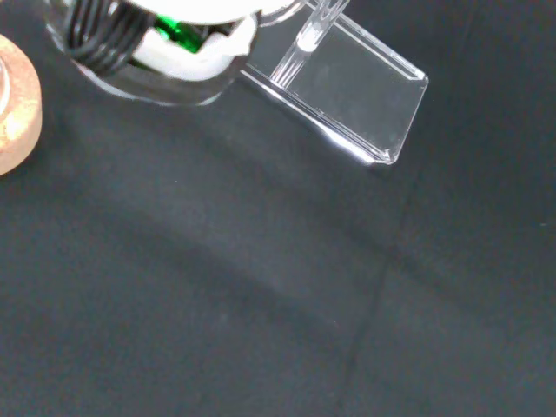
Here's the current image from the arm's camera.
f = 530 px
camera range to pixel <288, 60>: 37.8 centimeters
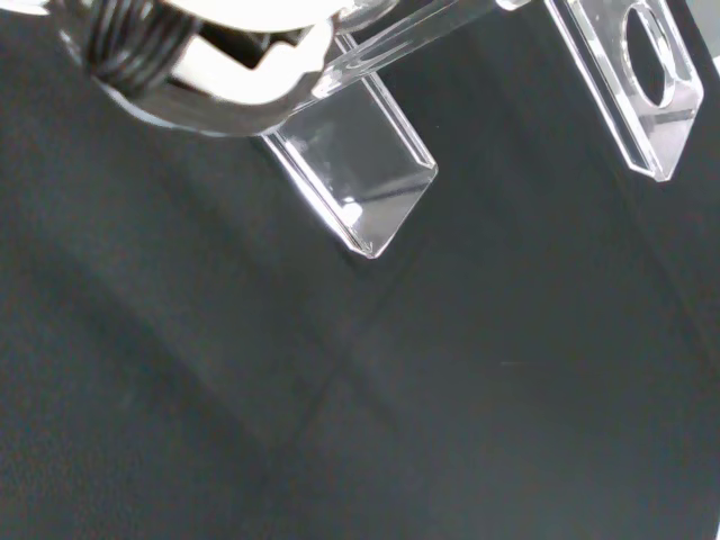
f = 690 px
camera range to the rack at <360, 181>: 42.1 centimeters
